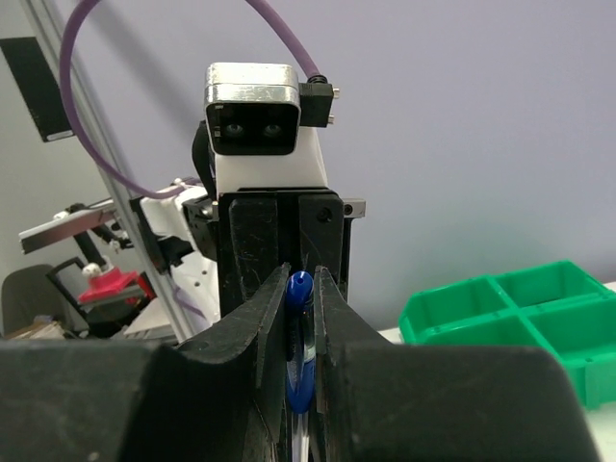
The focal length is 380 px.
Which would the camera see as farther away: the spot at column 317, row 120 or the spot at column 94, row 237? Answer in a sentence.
Between the spot at column 317, row 120 and the spot at column 94, row 237, the one lying at greater depth is the spot at column 94, row 237.
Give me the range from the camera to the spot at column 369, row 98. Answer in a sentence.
Along the camera's viewing axis, the spot at column 369, row 98 is 644mm out.
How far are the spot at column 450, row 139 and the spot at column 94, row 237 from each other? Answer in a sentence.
Measured in 3D, the distance from the spot at column 450, row 139 to the spot at column 94, row 237 is 1253mm.
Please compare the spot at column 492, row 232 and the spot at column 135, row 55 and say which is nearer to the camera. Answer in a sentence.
Depth-wise, of the spot at column 492, row 232 and the spot at column 135, row 55, the nearer is the spot at column 135, row 55.
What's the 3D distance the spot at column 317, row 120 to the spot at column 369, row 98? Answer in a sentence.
The 3D distance between the spot at column 317, row 120 and the spot at column 369, row 98 comes to 495mm.
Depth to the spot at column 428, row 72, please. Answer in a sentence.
From the viewpoint of this photo, the spot at column 428, row 72 is 628mm away.
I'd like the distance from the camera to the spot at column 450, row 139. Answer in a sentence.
From where the picture was taken, the spot at column 450, row 139 is about 664mm away.
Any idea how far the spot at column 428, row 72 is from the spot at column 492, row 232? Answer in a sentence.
The estimated distance from the spot at column 492, row 232 to the spot at column 428, row 72 is 319mm.
